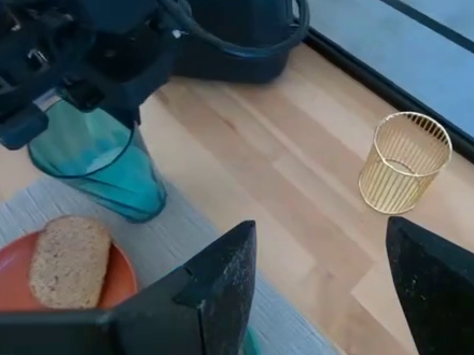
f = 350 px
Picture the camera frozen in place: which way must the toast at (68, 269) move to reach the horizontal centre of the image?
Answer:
Right.
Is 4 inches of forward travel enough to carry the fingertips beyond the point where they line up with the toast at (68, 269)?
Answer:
No.
